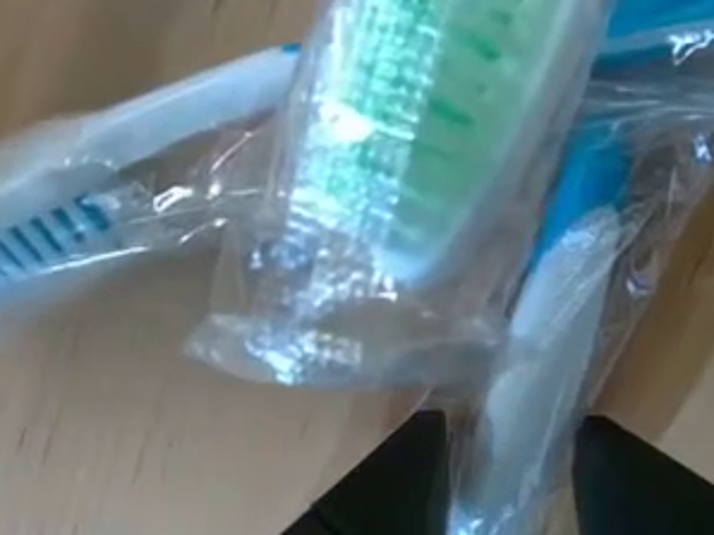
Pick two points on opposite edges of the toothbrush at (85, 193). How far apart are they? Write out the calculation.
Actual span ≈ 1.6 cm
Opposite edges: (61, 122), (107, 258)
Span in the image = √((107 - 61)² + (258 - 122)²) = 144 px
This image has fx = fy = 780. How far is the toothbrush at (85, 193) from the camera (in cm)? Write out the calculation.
Depth = focal length × actual span / span in the image = 780 × 1.6 / 144 = 8.7 cm
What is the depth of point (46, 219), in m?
0.09
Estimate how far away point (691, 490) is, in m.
0.08
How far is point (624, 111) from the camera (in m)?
0.09
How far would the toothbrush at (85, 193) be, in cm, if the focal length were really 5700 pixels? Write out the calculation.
Depth = focal length × actual span / span in the image = 5700 × 1.6 / 144 = 63.3 cm
